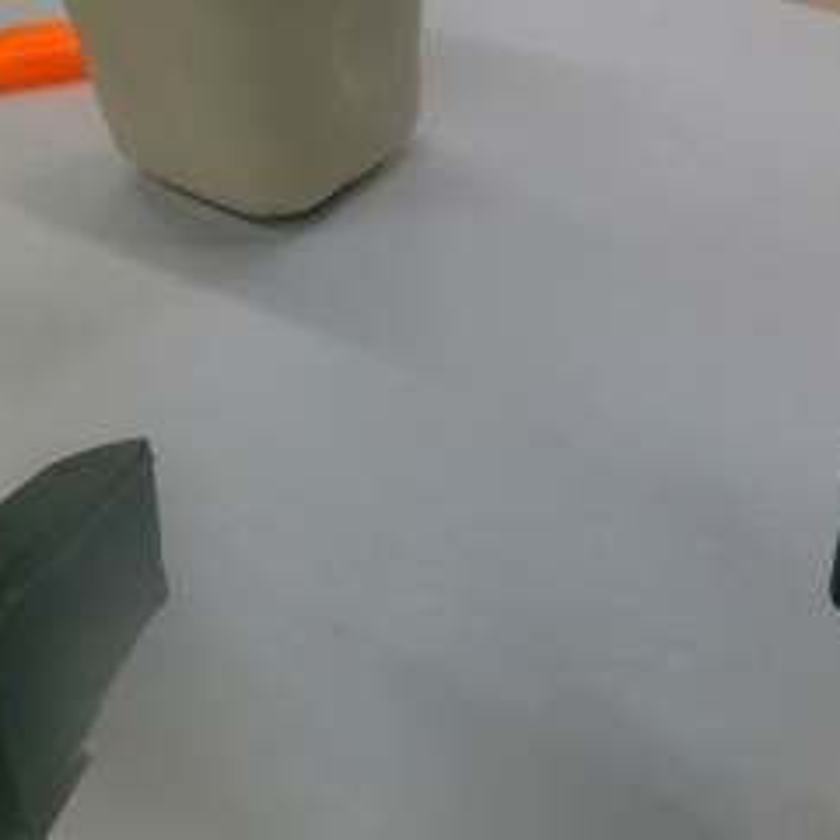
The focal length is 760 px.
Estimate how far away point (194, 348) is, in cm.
19.4
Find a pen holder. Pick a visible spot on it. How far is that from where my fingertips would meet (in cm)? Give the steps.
Where the fingertips would meet: at (489, 463), depth ≈ 11.2 cm
Pen holder: at (257, 92), depth ≈ 19.4 cm
Forward = object depth - fingertip depth = 19.4 - 11.2 = 8.2 cm
Right of the fingertips ≈ -5.3 cm
Down from the fingertips ≈ -9.0 cm
Total distance = √(forward² + right² + down²) = √(8.2² + (-5.3)² + (-9.0)²) = 13.3 cm
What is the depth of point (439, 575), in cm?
15.1
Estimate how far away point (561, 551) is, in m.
0.154
